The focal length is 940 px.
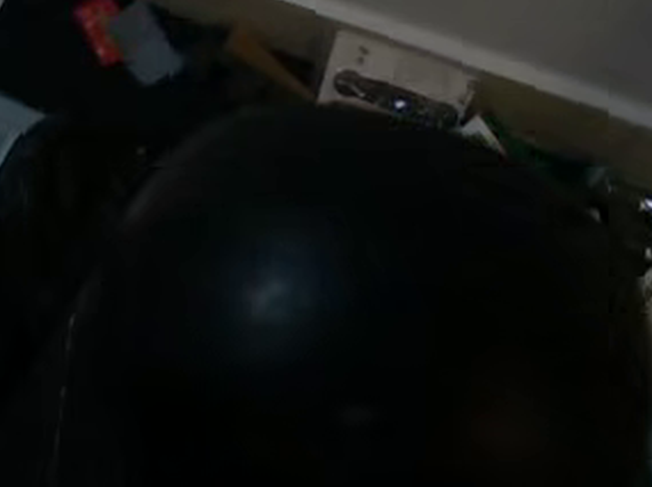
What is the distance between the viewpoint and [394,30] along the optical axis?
0.72 metres

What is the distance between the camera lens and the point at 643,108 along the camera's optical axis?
704 millimetres

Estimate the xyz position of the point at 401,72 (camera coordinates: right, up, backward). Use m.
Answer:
(0.058, 0.135, -0.737)

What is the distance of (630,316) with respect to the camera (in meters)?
0.08

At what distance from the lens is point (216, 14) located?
2.510ft

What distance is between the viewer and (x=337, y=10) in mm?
714

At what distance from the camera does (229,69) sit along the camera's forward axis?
768mm

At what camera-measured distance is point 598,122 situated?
28.41 inches

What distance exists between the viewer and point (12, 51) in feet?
2.51

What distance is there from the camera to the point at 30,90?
0.76 m
